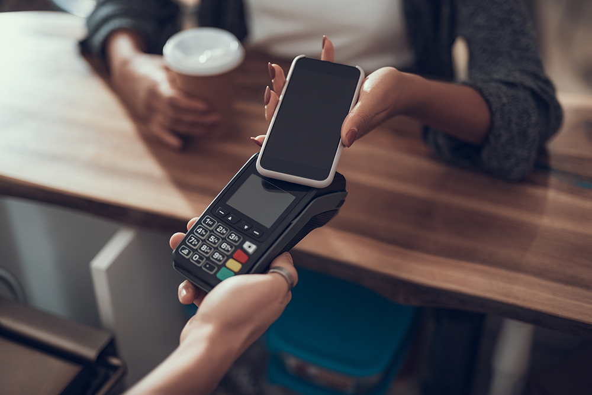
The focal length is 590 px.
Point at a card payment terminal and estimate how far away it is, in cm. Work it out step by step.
Pixel: (253, 225)
Opposite edges: (174, 266), (344, 178)
Apparent span = sqrt((344 - 174)^2 + (266 - 178)^2) = 191 px
Actual span: about 18.1 cm
Distance = focal length * actual span / apparent span = 590 * 18.1 / 191 = 55.9 cm
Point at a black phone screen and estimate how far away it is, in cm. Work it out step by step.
Pixel: (310, 119)
Opposite edges: (289, 173), (333, 63)
Apparent span = sqrt((333 - 289)^2 + (173 - 63)^2) = 118 px
Actual span: about 11.7 cm
Distance = focal length * actual span / apparent span = 590 * 11.7 / 118 = 58.5 cm
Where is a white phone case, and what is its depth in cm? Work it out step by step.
Pixel: (337, 153)
Opposite edges: (289, 181), (357, 65)
Apparent span = sqrt((357 - 289)^2 + (181 - 65)^2) = 134 px
Actual span: about 12.6 cm
Distance = focal length * actual span / apparent span = 590 * 12.6 / 134 = 55.5 cm
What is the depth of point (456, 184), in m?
0.769
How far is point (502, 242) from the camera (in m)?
0.687
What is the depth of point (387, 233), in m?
0.702
